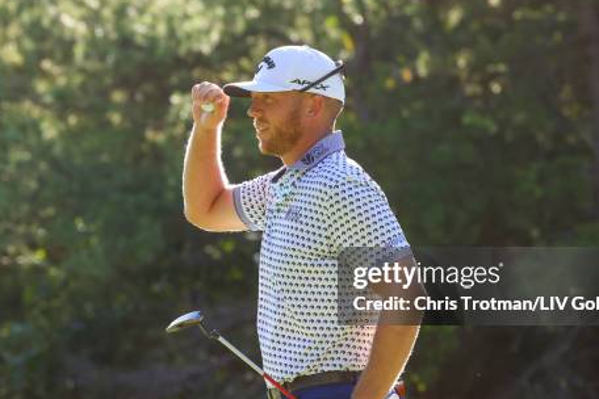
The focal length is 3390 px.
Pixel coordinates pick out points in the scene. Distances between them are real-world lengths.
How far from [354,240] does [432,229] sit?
21.9 metres

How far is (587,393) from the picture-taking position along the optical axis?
33.1 metres

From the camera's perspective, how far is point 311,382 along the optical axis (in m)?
7.45

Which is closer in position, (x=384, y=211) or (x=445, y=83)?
(x=384, y=211)

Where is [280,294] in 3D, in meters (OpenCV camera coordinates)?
(-0.04, 0.21, 7.46)

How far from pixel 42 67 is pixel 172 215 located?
293 centimetres

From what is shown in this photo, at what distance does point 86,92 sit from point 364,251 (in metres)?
27.3

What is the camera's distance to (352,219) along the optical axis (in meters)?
7.29

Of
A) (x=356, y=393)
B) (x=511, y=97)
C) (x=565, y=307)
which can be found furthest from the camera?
(x=511, y=97)

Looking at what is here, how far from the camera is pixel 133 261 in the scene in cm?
3342

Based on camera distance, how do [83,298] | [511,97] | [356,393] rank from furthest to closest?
[83,298], [511,97], [356,393]

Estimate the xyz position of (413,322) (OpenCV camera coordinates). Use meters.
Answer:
(0.24, 0.26, 7.14)

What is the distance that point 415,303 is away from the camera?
711cm

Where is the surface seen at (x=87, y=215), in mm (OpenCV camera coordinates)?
(-2097, 162, 33512)

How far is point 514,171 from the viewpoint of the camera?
30.5 meters

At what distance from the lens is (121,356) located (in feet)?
122

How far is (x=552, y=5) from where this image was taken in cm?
3246

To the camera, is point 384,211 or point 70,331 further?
point 70,331

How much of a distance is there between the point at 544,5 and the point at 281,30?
254 centimetres

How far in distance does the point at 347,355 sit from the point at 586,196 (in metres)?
22.9

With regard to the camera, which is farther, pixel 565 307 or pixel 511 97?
pixel 511 97

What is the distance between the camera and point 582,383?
31467mm

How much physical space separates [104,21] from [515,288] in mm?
23711
